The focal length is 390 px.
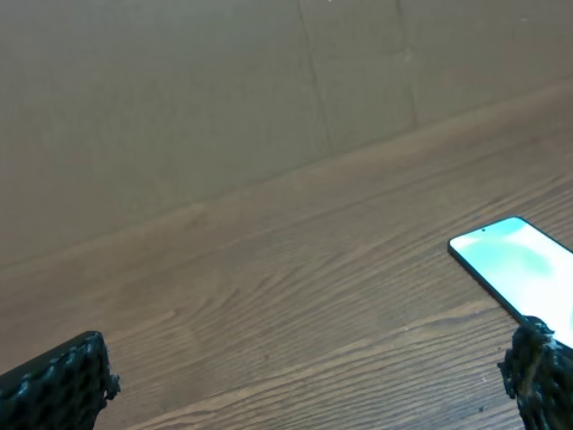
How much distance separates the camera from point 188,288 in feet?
1.406

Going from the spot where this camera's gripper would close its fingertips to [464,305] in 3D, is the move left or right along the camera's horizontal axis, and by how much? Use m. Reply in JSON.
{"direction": "right", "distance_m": 0.139}

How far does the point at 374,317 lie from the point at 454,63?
472 mm

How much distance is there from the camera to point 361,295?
342mm

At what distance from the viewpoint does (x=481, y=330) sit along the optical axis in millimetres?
277

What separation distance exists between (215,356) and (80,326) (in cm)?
18.9

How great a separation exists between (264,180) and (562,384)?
0.566 metres

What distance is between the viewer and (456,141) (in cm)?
55.1

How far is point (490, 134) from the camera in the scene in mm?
538

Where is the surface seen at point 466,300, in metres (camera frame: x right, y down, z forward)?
(0.144, 0.068, 0.304)

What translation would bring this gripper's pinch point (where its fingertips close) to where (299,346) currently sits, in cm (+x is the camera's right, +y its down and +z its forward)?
(0.8, 7.3, 21.9)

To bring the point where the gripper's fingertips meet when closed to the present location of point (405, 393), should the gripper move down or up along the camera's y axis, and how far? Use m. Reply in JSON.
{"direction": "down", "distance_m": 0.085}

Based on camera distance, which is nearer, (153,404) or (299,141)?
(153,404)

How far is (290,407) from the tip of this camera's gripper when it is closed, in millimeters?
202

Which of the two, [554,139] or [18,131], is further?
[18,131]

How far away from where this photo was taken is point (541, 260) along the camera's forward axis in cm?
30.3

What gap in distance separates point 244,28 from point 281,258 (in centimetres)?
33.0

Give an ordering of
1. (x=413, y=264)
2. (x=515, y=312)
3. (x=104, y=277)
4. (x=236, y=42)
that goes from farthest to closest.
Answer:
(x=236, y=42), (x=104, y=277), (x=413, y=264), (x=515, y=312)

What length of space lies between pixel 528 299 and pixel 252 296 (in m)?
0.239

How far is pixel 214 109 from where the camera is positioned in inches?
22.64

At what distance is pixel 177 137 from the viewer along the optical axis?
58.4 cm

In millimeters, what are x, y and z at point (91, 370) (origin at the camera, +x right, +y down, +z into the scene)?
(-44, 35, 87)

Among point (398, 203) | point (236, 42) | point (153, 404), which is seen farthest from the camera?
point (236, 42)

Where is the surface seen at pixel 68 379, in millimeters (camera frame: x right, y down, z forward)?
(-44, 33, 79)

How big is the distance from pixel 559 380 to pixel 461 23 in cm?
63.7

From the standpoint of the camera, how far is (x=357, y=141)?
629 mm

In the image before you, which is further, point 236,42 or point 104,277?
point 236,42
